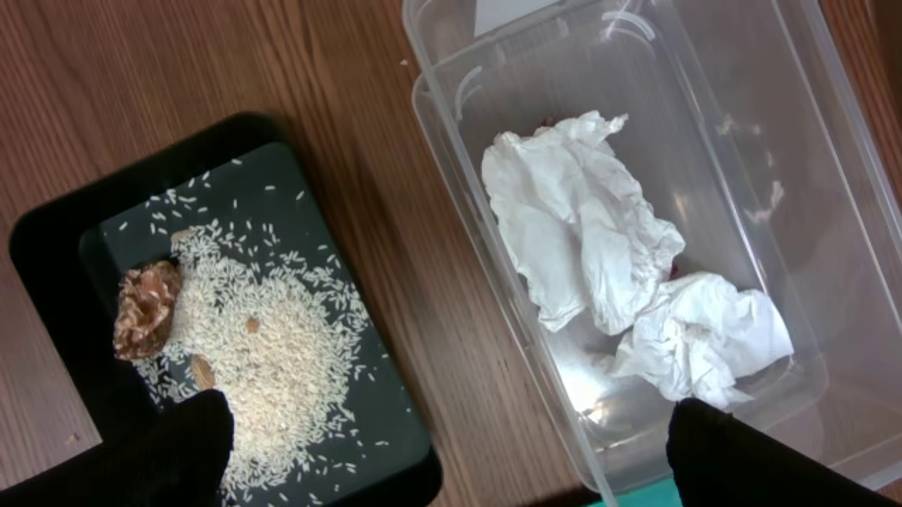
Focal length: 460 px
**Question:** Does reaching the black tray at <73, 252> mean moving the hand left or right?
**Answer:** left

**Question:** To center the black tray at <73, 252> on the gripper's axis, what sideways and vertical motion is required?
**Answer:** 10.2 in to the left, 2.4 in down

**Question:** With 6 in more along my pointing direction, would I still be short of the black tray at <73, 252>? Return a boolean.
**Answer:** true

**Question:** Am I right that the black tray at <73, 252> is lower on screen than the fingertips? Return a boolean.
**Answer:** false

